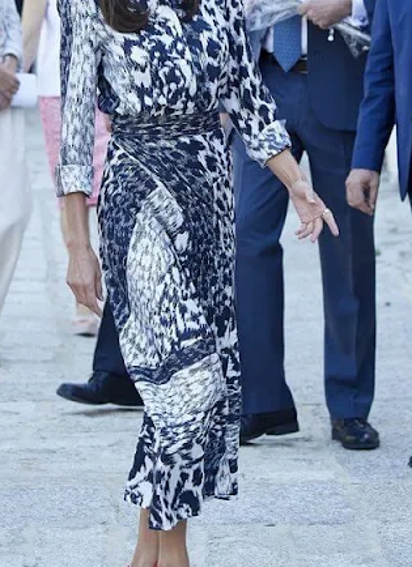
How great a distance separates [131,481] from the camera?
9.48m

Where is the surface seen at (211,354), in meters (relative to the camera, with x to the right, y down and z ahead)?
(0.01, 0.17, 9.30)

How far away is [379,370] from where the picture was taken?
16403mm

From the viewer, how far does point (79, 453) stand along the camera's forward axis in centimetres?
1354

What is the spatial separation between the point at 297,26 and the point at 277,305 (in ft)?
3.26

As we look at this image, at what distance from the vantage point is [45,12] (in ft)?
58.1

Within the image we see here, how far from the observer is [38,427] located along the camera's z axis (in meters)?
14.4

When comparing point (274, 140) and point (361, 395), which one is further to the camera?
point (361, 395)

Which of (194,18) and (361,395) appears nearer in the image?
(194,18)

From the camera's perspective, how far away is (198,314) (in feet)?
30.6

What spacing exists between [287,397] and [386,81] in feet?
4.48

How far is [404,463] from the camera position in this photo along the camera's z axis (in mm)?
13092

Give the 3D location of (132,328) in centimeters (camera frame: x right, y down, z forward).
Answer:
(-18, 11, 945)

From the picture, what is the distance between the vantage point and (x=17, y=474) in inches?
508

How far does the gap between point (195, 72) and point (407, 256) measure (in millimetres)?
12381

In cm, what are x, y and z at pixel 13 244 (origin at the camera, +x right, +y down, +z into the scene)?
(-87, -17, 1732)

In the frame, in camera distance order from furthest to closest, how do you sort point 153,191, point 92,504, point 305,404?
1. point 305,404
2. point 92,504
3. point 153,191

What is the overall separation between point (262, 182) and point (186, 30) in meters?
3.94

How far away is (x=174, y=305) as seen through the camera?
9.27 metres

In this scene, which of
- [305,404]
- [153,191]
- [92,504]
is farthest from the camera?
[305,404]

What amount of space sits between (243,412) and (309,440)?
0.28 metres

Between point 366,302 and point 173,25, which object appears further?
point 366,302

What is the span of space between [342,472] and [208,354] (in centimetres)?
358
